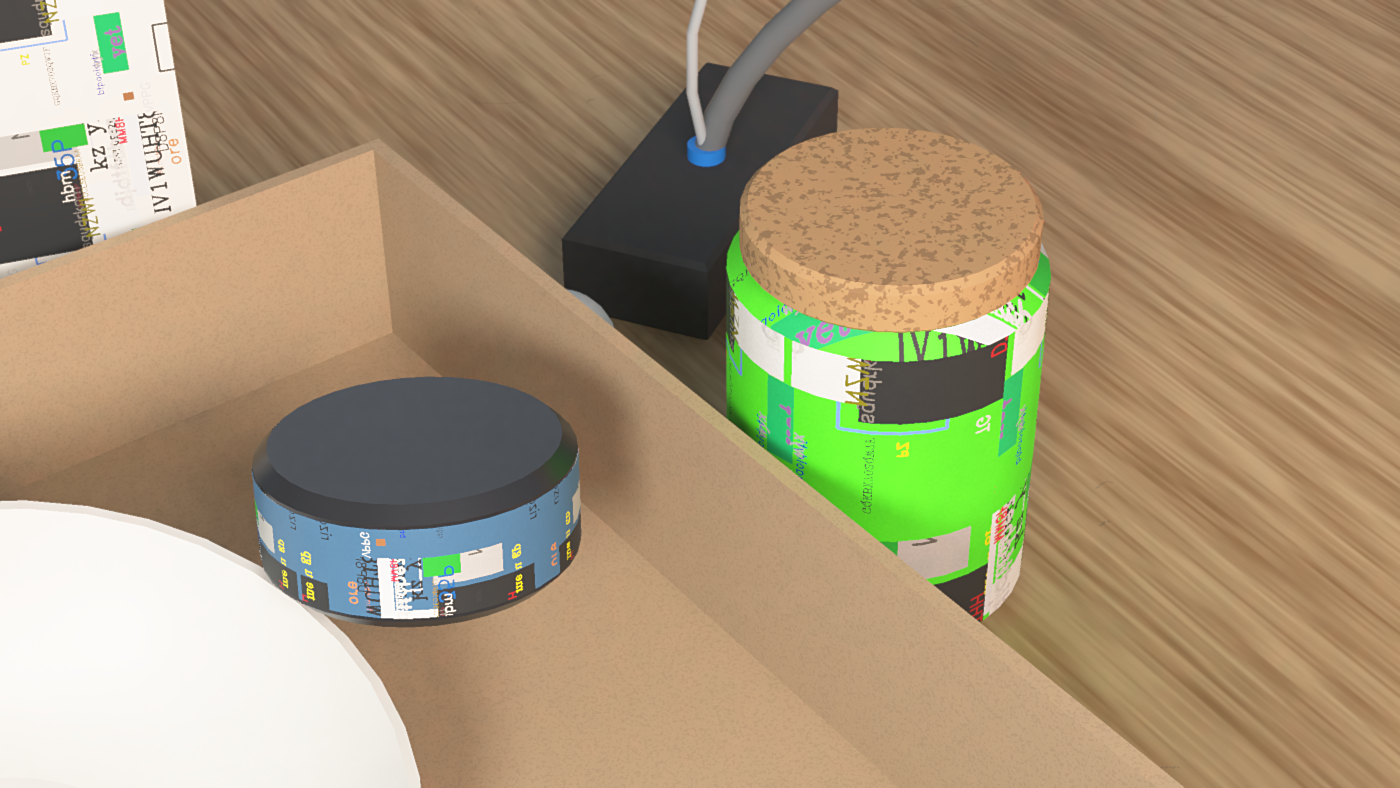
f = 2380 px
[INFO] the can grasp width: 8.2 cm
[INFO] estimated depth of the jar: 61.3 cm
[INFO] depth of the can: 58.8 cm
